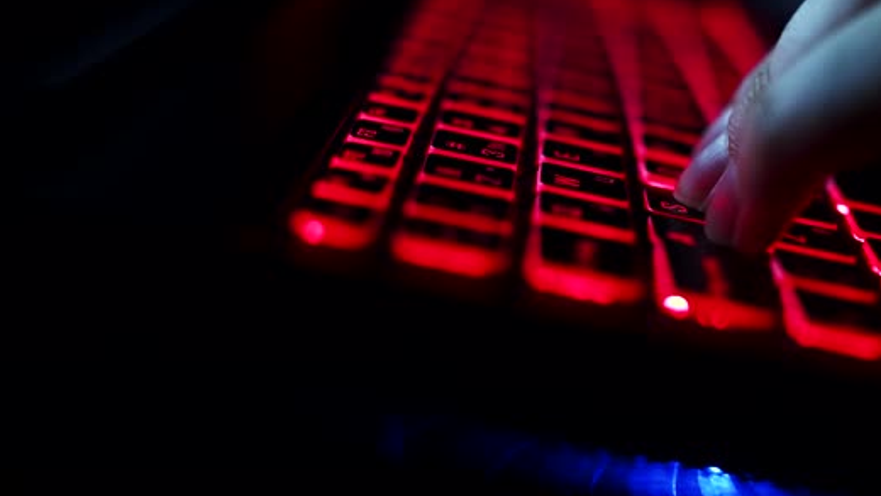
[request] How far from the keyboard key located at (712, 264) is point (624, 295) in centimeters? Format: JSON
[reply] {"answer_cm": 1.6}
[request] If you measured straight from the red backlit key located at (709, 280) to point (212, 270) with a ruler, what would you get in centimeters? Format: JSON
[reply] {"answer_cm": 5.7}
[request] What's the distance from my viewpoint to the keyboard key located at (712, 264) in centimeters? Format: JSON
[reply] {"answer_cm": 9.3}
